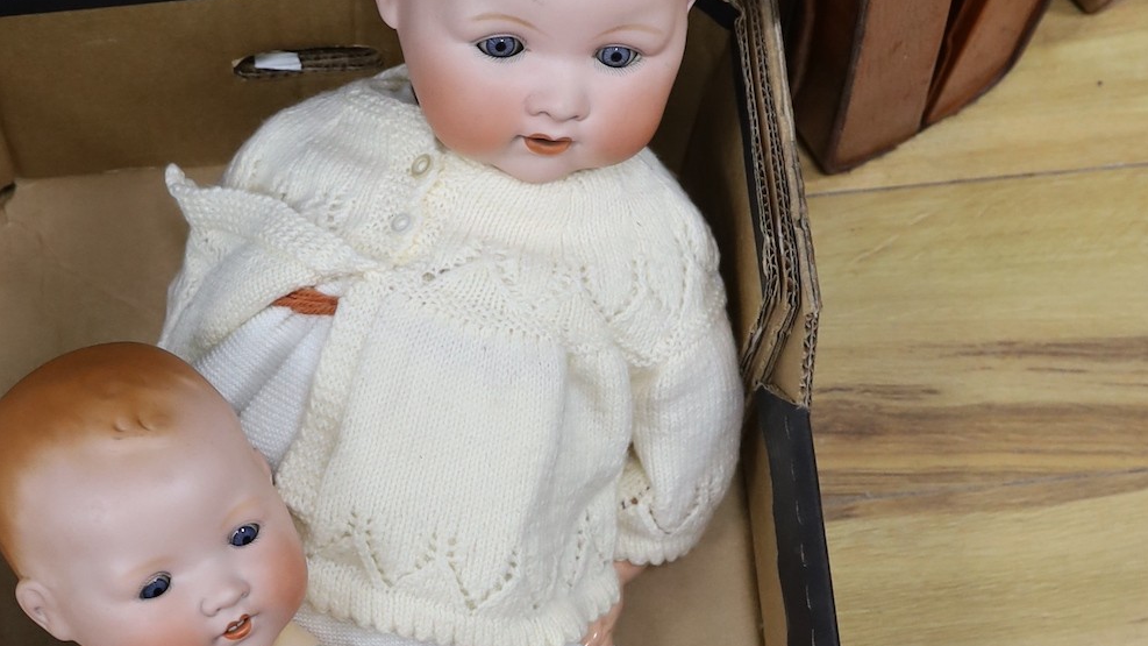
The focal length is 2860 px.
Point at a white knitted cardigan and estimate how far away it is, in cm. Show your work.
Location: (475, 369)
Edges: (263, 128), (644, 560)
Size in pixels = √((644 − 263)² + (560 − 128)²) = 576 px
Physical size ≈ 21.5 cm
Depth = focal length × physical size ÷ size in pixels = 2860 × 21.5 ÷ 576 = 106.8 cm
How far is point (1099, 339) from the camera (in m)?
1.26
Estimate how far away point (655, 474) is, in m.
1.12
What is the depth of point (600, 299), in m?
1.06
